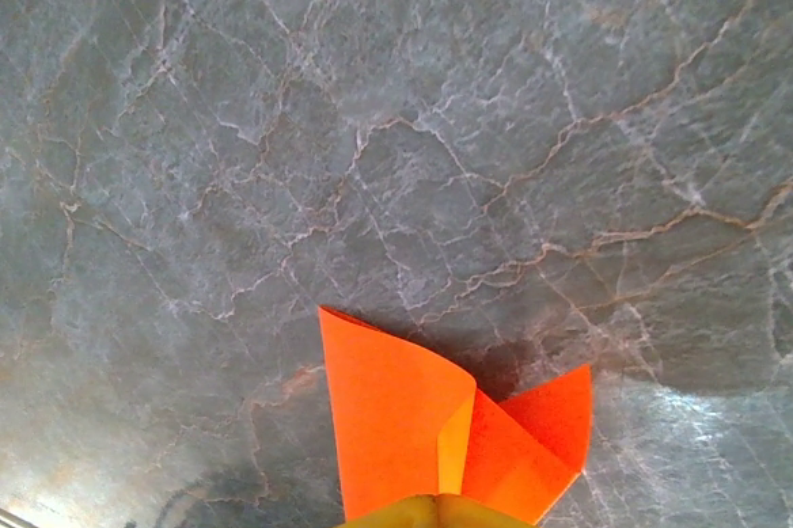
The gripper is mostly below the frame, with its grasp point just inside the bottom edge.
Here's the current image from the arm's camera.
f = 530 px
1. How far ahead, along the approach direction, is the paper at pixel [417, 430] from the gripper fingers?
4.1cm
